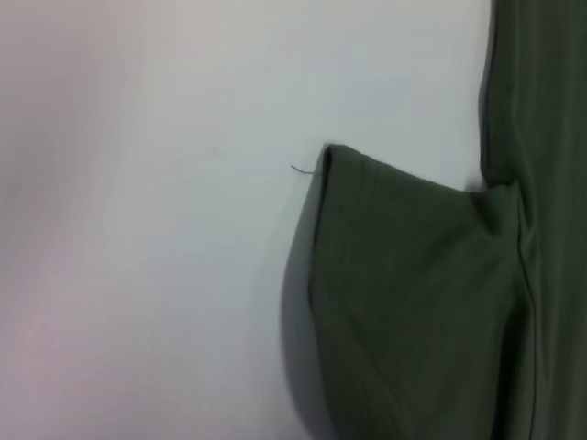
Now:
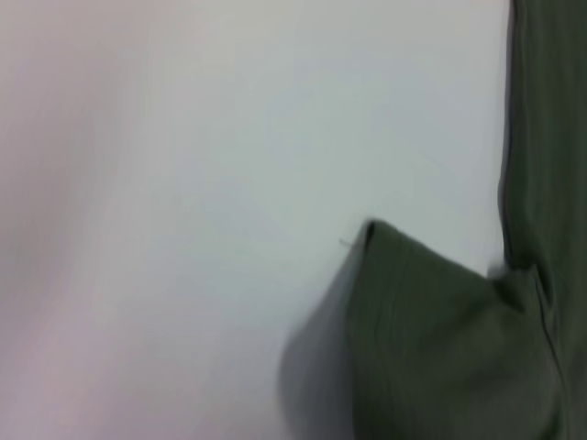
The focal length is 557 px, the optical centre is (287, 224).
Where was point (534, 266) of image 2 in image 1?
[516, 183]
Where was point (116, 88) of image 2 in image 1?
out of view
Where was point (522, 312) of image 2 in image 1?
[499, 232]
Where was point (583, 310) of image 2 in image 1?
[564, 235]
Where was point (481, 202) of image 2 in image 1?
[461, 107]
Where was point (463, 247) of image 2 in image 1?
[438, 157]
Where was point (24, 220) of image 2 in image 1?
out of view
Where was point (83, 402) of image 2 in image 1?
out of view
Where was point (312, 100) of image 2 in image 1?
out of view
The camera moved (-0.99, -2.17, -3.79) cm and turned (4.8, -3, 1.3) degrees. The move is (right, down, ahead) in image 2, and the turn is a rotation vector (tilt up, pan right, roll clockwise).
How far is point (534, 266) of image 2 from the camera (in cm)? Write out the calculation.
Same point in image 1: (516, 183)
Lens distortion: small
Without the rotation = (516, 183) rotated by (-4.8, 3, -1.3) degrees = (550, 224)
Parallax in y = 224 - 266 = -42 px
Pixels from centre = 224 - 224 = 0 px
Depth = (focal length * move down - pixels from centre * move ahead) / parallax = (557 * (-2.17) - 0 * (-3.79)) / (-42) = (-1208.69 - 0) / (-42) = -1208.69 / (-42) = 28.8 cm
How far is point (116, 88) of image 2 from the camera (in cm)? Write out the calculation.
Same point in image 1: out of view, so can't triangulate
Depth: about 20.4 cm
